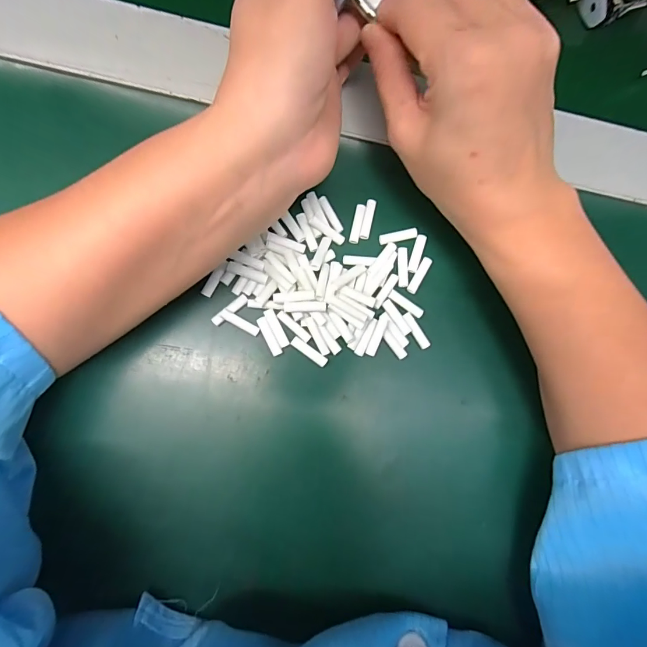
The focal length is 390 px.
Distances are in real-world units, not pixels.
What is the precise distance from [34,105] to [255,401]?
8.14 inches

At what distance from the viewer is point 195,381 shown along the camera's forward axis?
0.214 m

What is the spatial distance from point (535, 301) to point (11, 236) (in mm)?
225

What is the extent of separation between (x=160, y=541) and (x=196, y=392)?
0.077 metres

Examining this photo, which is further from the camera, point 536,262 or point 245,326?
point 245,326

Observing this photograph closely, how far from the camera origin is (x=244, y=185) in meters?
0.161

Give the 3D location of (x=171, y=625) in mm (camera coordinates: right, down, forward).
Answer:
(-73, 144, 188)

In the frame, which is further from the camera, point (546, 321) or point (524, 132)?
point (546, 321)

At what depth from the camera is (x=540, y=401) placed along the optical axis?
22.6 cm

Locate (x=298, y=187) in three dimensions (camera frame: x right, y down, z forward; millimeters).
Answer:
(-11, -61, 178)

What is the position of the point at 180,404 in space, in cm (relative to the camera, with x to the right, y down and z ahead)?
(-7.7, 4.4, 21.2)

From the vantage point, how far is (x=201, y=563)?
0.675 feet

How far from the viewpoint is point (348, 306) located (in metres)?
0.217

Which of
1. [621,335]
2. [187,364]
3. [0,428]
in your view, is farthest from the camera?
[187,364]

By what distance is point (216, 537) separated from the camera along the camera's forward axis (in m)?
0.211

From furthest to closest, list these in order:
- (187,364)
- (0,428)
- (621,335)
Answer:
(187,364), (621,335), (0,428)

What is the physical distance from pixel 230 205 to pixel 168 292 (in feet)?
0.168

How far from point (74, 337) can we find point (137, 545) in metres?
0.111

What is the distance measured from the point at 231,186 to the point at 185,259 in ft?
0.124

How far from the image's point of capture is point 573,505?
0.630 ft

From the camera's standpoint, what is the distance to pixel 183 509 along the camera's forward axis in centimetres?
20.9

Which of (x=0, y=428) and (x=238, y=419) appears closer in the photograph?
(x=0, y=428)

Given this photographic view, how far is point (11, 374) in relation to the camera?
151 mm
